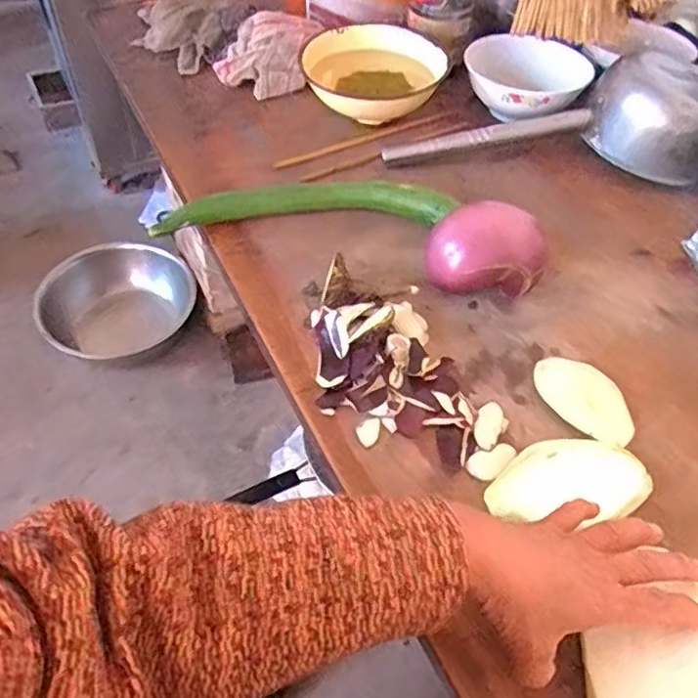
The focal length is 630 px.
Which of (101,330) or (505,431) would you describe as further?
(101,330)

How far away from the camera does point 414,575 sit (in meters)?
0.322

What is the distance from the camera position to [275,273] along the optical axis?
0.625 metres

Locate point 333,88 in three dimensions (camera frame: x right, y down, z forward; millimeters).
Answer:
(-19, -328, 787)

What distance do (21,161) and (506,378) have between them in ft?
5.290

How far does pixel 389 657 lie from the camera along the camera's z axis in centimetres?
97.0

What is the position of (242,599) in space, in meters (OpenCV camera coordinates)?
(-0.052, 0.123, 0.307)

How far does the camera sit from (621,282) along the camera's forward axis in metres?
0.604

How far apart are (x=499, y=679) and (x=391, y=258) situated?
0.392 m

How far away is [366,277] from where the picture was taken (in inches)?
24.00

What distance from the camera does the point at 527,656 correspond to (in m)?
0.347

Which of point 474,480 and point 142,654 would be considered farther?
point 474,480

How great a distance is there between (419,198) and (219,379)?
74.6cm

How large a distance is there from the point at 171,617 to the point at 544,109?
2.188 feet

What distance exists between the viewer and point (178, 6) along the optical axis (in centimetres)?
90.8

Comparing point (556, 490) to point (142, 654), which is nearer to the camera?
point (142, 654)

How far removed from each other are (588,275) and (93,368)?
38.64 inches

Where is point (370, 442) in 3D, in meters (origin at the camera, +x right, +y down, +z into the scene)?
(0.017, 0.075, 0.502)

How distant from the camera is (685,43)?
2.543 ft

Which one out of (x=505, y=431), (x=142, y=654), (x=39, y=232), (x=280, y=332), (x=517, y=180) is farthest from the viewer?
(x=39, y=232)

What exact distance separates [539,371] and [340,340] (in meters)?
0.174

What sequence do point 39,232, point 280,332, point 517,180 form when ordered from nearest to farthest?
point 280,332 → point 517,180 → point 39,232

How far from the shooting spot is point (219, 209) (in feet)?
2.130
